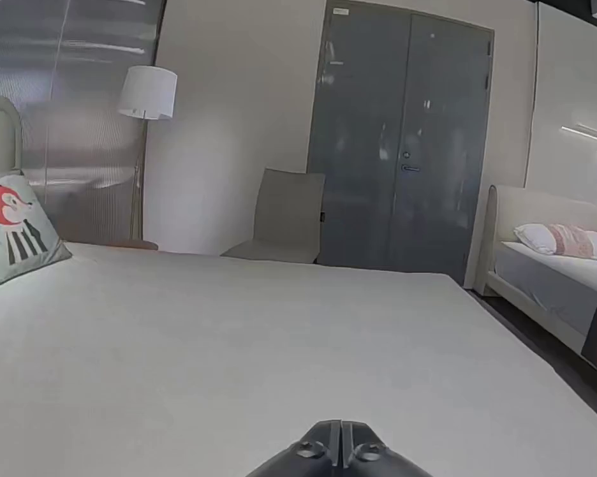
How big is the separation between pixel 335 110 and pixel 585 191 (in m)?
2.443

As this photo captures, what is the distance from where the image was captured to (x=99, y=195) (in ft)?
7.500

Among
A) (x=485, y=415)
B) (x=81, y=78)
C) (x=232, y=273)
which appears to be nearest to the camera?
(x=485, y=415)

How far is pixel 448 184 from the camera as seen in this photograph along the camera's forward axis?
279.8 cm

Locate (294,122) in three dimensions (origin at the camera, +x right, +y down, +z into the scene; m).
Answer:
(-0.043, -0.909, 2.773)

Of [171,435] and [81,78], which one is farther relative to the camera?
[81,78]

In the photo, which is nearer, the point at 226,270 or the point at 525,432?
the point at 525,432

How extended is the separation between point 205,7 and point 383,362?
10.237 feet

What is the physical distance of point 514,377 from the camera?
1.919ft

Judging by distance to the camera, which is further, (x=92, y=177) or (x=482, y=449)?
(x=92, y=177)

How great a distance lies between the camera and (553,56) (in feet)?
8.121

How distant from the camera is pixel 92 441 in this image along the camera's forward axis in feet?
1.231

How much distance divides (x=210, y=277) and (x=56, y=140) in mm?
1465

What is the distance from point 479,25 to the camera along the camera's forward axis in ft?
8.285

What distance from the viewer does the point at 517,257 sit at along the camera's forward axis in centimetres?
226.6

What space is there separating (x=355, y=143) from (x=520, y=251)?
1504 mm

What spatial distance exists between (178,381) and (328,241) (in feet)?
7.976

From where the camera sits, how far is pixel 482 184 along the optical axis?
2.775 m

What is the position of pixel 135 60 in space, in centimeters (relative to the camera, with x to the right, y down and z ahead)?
(-129.5, -137.7, 246.4)

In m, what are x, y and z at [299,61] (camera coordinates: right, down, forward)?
(-0.026, -1.409, 2.690)

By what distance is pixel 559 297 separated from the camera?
1677 millimetres

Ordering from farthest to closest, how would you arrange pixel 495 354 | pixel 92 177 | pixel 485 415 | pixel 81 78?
pixel 92 177
pixel 81 78
pixel 495 354
pixel 485 415

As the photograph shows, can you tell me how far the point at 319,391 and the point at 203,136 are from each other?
2.616m
